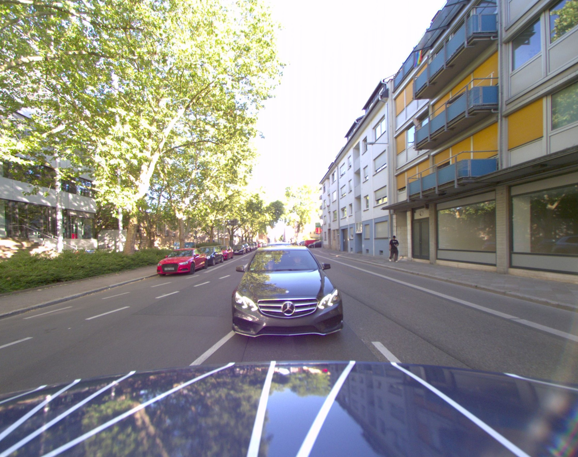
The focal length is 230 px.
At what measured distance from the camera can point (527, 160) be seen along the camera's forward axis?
893 centimetres

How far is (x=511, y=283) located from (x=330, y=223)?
31.1 meters

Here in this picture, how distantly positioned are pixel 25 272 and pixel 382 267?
55.3 ft

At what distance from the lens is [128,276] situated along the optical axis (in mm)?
11773

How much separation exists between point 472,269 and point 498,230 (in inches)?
85.6

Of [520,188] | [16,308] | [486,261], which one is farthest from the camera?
[486,261]

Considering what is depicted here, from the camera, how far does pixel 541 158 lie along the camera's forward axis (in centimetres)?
849

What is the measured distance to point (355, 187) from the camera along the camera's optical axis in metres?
26.9

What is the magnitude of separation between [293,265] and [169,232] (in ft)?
172

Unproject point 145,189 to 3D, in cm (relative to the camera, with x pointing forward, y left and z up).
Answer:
(1460, 923, 249)

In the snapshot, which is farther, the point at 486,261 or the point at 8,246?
the point at 8,246

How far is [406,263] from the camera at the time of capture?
15.3 meters

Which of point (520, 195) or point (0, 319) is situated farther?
point (520, 195)

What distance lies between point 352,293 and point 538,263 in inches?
257

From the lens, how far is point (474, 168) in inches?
384

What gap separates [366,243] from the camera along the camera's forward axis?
76.9 ft

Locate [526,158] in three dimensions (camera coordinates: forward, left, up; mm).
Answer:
(8945, -8238, 2379)

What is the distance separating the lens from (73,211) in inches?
930

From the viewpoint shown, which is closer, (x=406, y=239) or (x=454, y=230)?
(x=454, y=230)

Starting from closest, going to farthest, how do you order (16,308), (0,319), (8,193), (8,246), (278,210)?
(0,319) < (16,308) < (8,246) < (8,193) < (278,210)

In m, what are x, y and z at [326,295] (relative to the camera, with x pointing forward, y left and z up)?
(3.77, -0.60, -1.09)

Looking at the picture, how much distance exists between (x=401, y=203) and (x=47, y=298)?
17263 millimetres

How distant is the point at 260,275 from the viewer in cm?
559
